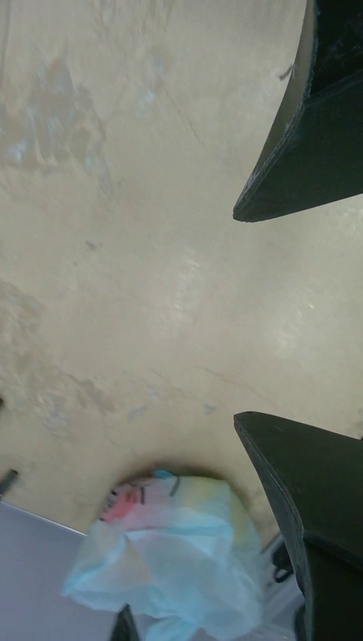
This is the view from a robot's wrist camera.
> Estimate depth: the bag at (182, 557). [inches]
15.0 in
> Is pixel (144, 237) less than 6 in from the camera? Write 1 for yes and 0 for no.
0
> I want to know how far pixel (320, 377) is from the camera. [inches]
14.2 in
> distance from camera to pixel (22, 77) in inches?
11.1 in
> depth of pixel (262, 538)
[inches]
19.1 in
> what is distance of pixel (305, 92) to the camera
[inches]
2.7 in
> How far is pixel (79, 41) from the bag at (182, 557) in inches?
20.8 in
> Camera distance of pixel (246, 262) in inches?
12.6 in
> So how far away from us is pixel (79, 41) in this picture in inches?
10.5 in
